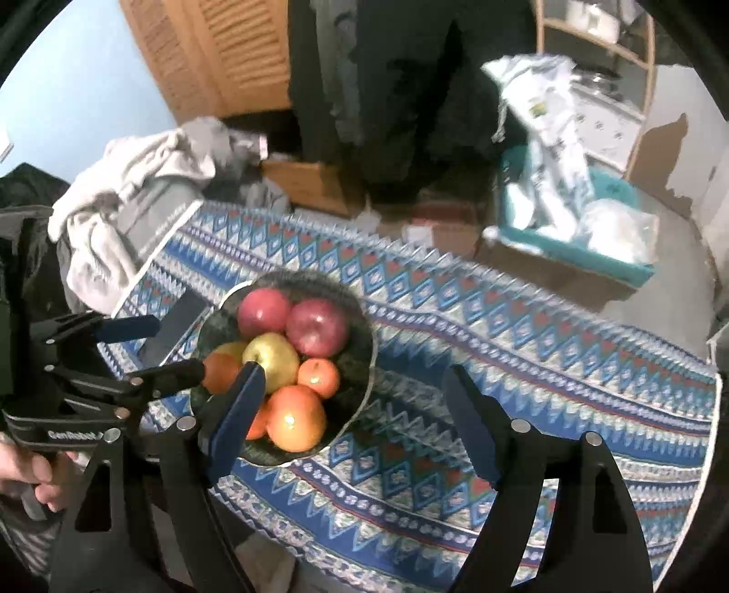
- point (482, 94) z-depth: 14 in
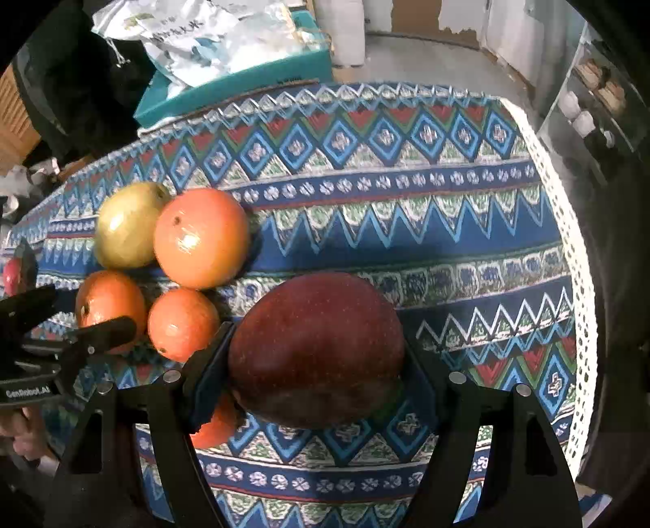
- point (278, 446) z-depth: 5 in
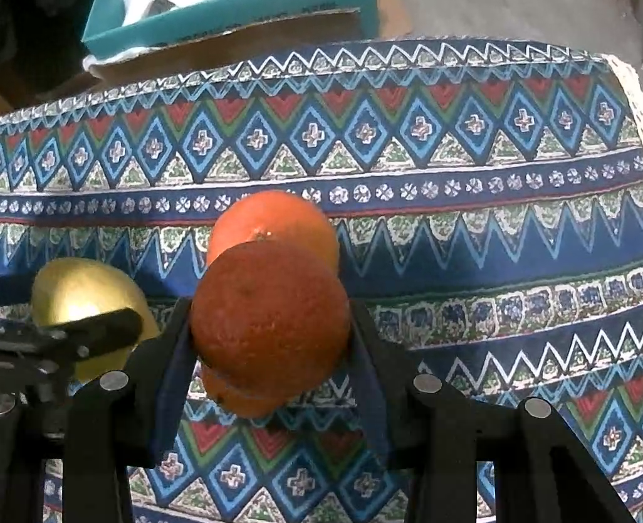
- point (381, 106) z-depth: 9 in
